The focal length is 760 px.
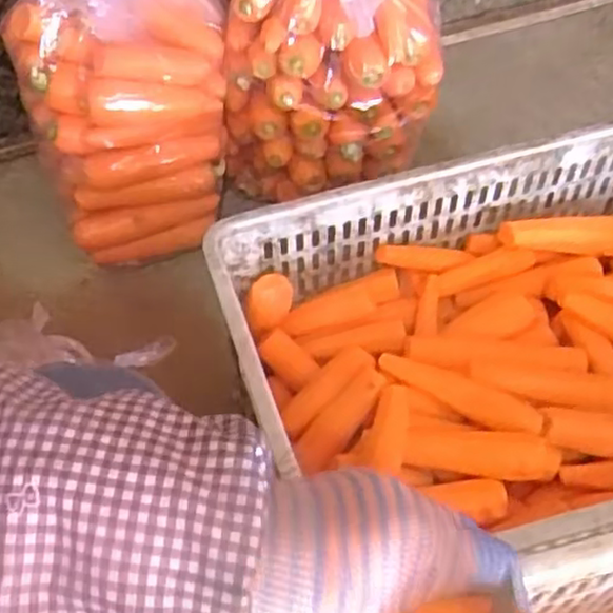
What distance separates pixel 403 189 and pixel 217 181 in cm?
26.3

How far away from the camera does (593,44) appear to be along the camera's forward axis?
1.16 meters

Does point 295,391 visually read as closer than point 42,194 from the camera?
Yes

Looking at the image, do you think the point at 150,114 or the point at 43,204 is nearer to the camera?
the point at 150,114

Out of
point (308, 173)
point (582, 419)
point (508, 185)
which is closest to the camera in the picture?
point (582, 419)

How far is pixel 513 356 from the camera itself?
26.99 inches

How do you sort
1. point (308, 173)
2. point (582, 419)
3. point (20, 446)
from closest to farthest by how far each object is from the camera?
point (20, 446) < point (582, 419) < point (308, 173)

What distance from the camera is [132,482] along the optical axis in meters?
0.25

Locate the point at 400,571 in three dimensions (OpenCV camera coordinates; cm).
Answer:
(3.1, 8.9, 26.2)

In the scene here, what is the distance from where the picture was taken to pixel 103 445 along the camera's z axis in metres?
0.26

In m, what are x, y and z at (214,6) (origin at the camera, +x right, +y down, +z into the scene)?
(-0.099, -0.320, 0.804)

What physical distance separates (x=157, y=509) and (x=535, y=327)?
528mm

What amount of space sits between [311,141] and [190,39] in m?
0.17

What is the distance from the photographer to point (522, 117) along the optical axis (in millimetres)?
1150

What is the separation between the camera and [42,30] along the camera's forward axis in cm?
76.4

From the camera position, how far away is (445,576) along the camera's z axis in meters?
0.27

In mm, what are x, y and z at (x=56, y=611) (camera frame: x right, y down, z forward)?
(-83, 101, 250)

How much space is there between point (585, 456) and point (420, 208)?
0.845ft

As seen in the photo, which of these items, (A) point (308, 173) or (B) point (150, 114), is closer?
(B) point (150, 114)

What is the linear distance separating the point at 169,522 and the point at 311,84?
0.61 m

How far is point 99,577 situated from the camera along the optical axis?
0.24 metres

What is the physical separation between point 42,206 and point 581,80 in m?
0.81

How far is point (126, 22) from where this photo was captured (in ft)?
2.52
